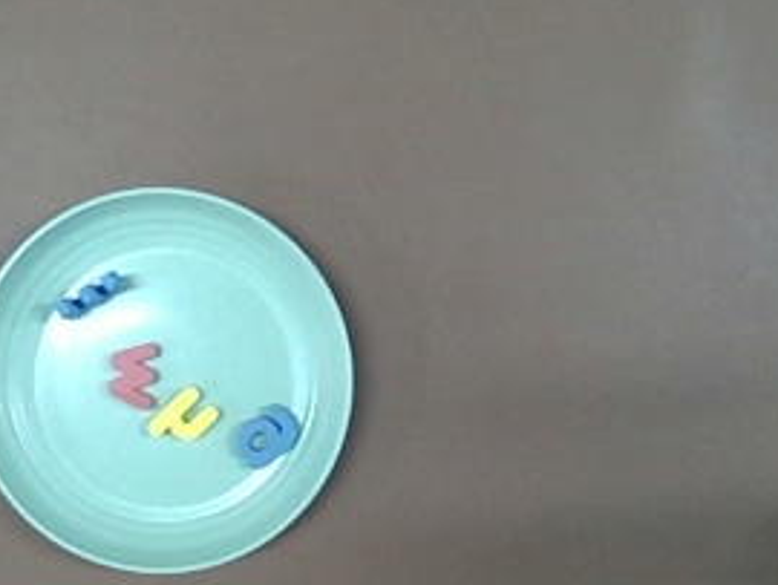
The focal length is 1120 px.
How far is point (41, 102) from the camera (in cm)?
59.7
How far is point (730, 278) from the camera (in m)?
0.61
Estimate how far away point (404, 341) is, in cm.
60.5
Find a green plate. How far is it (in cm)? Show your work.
Location: (139, 488)
Edges: (158, 188), (158, 572)
Size in the image = 572 - 188 = 384 px
Physical size ~ 20.0 cm
Distance = focal length * physical size / size in the image = 1120 * 20.0 / 384 = 58.3 cm
